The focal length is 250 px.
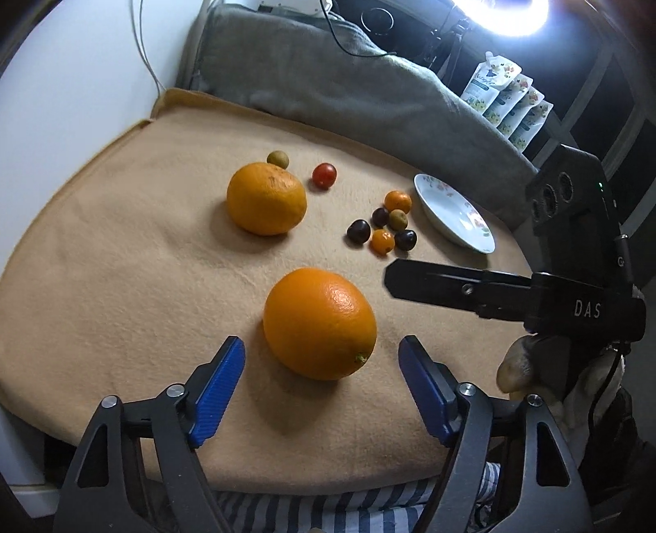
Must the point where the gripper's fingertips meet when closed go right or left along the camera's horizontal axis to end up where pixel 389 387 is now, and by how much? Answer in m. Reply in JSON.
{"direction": "right", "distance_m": 0.050}

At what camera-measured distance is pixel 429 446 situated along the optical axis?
0.487 feet

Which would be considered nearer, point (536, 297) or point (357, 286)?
point (536, 297)

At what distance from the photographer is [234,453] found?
0.358 feet

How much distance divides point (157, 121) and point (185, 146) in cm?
9.9

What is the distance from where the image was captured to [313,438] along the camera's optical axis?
131 millimetres

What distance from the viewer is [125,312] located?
128mm

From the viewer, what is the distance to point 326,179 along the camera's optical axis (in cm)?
28.8

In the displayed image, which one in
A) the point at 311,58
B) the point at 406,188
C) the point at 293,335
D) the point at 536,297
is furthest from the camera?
the point at 406,188

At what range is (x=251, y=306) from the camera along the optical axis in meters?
0.172

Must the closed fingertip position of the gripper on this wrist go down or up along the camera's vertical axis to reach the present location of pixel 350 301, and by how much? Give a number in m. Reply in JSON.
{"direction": "up", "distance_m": 0.019}

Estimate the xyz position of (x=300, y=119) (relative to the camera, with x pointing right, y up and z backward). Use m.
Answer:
(-0.037, 0.250, -0.356)

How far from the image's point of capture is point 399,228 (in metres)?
0.298

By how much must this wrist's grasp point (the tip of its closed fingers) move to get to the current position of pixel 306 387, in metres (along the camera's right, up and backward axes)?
(-0.011, -0.039, -0.020)

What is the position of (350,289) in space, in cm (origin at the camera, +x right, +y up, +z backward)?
(1.6, -1.0, -14.6)

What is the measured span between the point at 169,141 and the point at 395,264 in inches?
12.38

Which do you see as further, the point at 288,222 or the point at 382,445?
the point at 288,222

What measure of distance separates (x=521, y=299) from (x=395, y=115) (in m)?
0.378

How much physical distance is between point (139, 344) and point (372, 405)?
16.1cm

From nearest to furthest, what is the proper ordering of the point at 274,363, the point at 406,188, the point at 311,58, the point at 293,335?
the point at 293,335 → the point at 274,363 → the point at 311,58 → the point at 406,188

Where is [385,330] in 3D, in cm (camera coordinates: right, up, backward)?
(5.2, -4.8, -20.2)

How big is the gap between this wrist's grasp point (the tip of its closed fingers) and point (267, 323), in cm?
3.5

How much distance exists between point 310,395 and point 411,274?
0.100 metres

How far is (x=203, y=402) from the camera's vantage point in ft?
0.223

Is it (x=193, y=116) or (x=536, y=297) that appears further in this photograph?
(x=193, y=116)

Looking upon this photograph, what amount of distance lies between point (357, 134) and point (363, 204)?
0.524 feet

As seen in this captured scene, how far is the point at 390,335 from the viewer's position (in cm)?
20.1
